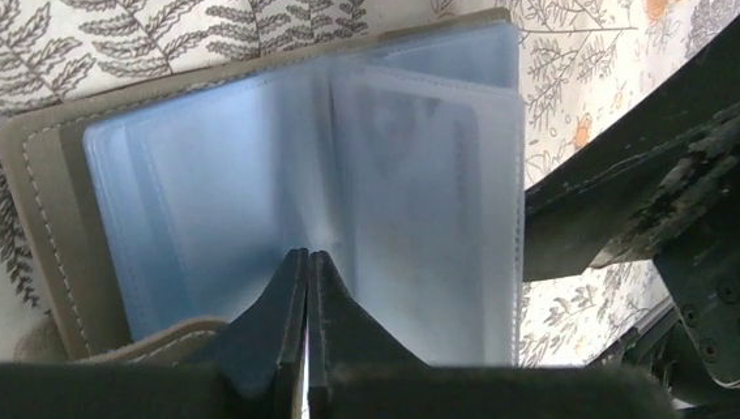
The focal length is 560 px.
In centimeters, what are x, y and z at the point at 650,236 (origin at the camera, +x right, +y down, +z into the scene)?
(7.7, 0.7, 16.2)

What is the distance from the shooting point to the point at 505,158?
0.385 ft

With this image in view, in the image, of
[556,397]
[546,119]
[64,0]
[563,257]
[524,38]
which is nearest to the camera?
[556,397]

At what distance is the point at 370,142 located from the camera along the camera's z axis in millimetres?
139

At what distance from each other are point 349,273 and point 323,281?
4.3cm

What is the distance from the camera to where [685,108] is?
125mm

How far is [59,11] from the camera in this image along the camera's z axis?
99mm

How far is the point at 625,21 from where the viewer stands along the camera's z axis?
0.309 meters

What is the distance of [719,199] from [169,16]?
5.60 inches

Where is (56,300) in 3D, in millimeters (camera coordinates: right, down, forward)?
(-63, 19, 108)

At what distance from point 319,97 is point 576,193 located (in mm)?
65

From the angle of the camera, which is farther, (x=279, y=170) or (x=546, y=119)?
(x=546, y=119)

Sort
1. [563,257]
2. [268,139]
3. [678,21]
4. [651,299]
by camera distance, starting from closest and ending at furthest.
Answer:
[268,139] → [563,257] → [678,21] → [651,299]

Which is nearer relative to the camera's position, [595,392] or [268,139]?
[595,392]

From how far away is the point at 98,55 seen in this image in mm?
106

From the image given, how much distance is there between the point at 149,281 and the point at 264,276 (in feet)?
0.099

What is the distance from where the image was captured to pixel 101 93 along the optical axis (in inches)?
4.25

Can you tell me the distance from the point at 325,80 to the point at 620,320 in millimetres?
344

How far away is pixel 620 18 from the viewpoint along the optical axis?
30.2 centimetres

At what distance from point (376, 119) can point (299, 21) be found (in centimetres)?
3.4

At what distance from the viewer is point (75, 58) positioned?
10.3 centimetres

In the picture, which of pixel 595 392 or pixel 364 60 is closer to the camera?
pixel 595 392

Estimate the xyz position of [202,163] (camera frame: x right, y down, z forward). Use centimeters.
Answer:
(-3.7, -1.0, 11.9)
